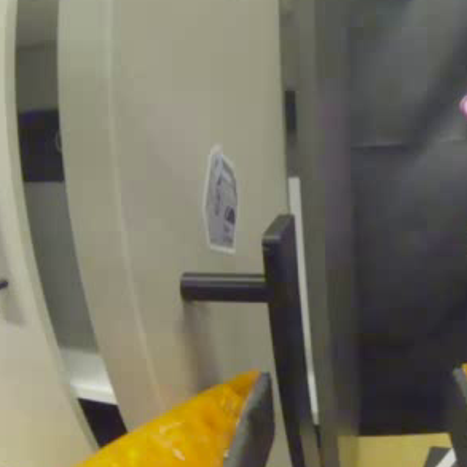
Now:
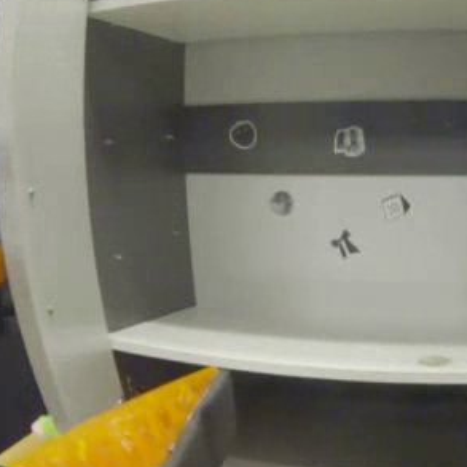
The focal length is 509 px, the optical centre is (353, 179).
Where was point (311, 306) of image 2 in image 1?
hidden
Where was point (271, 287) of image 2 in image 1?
hidden
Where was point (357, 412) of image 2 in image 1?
hidden
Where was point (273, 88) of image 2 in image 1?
hidden
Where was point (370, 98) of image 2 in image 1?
hidden
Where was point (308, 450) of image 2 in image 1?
out of view
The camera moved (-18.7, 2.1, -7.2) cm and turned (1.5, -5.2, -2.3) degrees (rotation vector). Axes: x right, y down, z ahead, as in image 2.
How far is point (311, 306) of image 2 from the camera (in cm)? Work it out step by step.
Same point in image 1: hidden, so can't triangulate
Estimated depth ≈ 81.9 cm
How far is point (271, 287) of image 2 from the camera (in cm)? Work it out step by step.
Same point in image 1: hidden, so can't triangulate
Estimated depth ≈ 82.3 cm
